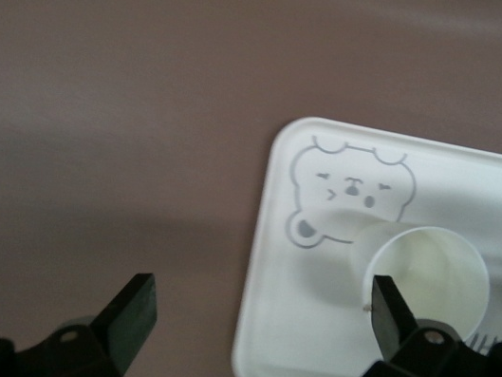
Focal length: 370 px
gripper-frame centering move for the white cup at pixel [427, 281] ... 12 centimeters to the right and 5 centimeters down
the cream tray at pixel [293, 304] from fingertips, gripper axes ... 2 centimeters to the right, 7 centimeters down and 12 centimeters forward
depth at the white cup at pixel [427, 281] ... 30 centimeters
